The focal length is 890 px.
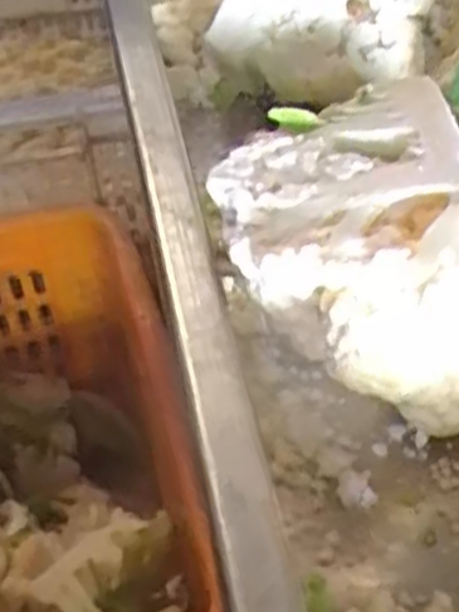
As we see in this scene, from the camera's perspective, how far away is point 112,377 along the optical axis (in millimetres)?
720

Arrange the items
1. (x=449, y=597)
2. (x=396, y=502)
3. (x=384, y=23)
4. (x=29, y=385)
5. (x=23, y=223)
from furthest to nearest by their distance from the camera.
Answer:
(x=29, y=385) → (x=23, y=223) → (x=384, y=23) → (x=396, y=502) → (x=449, y=597)

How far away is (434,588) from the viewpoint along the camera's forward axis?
301 mm

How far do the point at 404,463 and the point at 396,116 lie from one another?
135 mm

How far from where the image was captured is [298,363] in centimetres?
37.0

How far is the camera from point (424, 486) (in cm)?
33.3

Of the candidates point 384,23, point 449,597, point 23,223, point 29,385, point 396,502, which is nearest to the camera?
point 449,597

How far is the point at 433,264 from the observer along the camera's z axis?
0.27 metres

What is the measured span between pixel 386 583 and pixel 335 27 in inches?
11.19

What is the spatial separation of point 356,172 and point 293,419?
0.10 meters

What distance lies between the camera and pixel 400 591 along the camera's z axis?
301 millimetres

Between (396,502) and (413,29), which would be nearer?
(396,502)

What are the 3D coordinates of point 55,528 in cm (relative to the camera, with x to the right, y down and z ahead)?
(-12.4, 16.0, 65.3)

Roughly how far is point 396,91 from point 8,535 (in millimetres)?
411

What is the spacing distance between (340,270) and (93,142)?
0.53m

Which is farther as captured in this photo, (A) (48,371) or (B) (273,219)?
(A) (48,371)

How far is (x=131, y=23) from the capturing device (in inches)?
19.11

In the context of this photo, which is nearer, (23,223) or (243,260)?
(243,260)

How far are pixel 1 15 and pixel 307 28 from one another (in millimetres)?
755

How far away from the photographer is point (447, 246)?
280 mm

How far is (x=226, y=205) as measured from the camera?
33.1 centimetres

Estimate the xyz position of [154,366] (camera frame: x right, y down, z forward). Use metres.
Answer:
(-0.047, 0.038, 0.566)

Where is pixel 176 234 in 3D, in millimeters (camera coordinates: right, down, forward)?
(-21, -29, 363)
